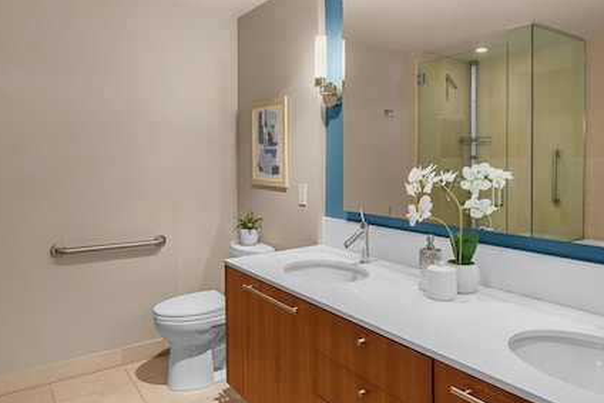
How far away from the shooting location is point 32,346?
8.97ft

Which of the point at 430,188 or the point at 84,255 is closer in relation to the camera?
the point at 430,188

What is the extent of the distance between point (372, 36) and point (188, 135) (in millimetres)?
1526

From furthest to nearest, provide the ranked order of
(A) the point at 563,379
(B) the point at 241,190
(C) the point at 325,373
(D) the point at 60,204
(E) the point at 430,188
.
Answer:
(B) the point at 241,190 → (D) the point at 60,204 → (E) the point at 430,188 → (C) the point at 325,373 → (A) the point at 563,379

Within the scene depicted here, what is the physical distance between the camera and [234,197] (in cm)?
339

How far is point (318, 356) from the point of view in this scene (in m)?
1.65

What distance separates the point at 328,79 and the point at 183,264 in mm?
1639

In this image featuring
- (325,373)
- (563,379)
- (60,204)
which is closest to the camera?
(563,379)

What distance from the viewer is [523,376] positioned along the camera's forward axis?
105 cm

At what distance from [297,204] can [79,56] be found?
1.61 metres

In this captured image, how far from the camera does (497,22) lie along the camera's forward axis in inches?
66.7

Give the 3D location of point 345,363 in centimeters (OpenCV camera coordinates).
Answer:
(14, 52, 152)

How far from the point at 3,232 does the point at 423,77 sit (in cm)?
241

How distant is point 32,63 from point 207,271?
173 cm

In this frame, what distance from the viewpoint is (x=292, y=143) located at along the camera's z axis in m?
2.74

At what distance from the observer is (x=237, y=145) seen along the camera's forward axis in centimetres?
335

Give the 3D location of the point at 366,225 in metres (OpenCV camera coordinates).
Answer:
(0.31, 0.11, 2.19)

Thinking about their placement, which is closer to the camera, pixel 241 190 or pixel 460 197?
pixel 460 197

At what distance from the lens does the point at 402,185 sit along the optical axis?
2.14 meters

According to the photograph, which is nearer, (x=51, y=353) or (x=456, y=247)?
(x=456, y=247)

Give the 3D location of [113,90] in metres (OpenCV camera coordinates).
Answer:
(-1.20, -0.71, 2.84)

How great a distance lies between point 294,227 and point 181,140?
1028 mm

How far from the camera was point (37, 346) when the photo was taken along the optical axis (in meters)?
2.75
